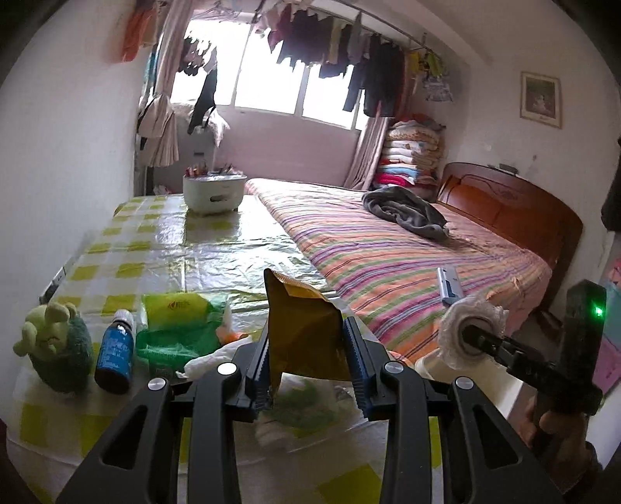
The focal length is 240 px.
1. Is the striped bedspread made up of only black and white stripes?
No, its stripes are multicoloured.
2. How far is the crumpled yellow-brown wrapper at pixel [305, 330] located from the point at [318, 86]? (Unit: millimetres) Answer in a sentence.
The Euclidean distance from the crumpled yellow-brown wrapper at pixel [305, 330] to the point at [318, 86] measures 3028 millimetres.
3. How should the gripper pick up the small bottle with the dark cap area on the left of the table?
Grip it gently around the middle of its body and keep it upright so it doesn't tip over.
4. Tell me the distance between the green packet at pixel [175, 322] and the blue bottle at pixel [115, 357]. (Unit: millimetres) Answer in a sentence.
The segment joining the green packet at pixel [175, 322] and the blue bottle at pixel [115, 357] has a length of 94 millimetres.
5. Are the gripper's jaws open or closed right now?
The gripper's jaws are open, with a clear gap between them.
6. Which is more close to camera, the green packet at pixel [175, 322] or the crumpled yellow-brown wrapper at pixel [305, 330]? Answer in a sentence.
In the comparison between the green packet at pixel [175, 322] and the crumpled yellow-brown wrapper at pixel [305, 330], the closer to the camera is the crumpled yellow-brown wrapper.
